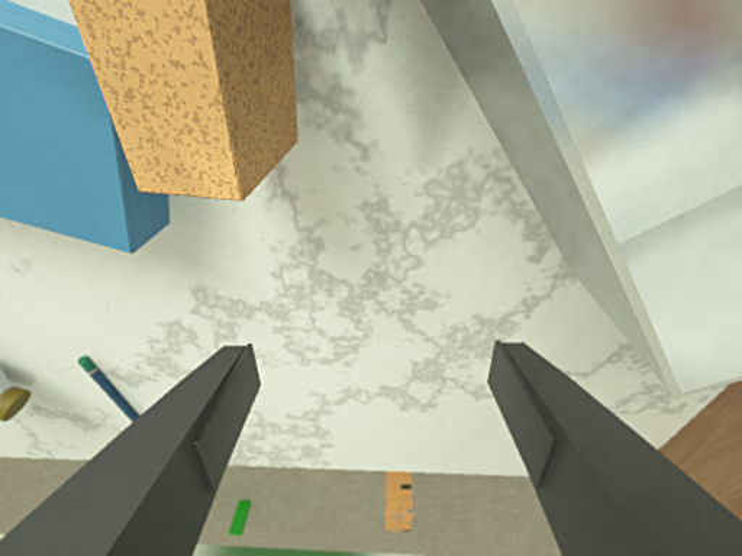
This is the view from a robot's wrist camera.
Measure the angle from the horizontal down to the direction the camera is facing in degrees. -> 53
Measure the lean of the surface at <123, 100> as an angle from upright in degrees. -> 90
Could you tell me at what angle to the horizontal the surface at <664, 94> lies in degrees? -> 0
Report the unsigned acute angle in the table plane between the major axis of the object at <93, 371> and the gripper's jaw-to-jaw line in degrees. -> 89
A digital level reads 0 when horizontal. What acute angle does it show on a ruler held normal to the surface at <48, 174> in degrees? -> 90
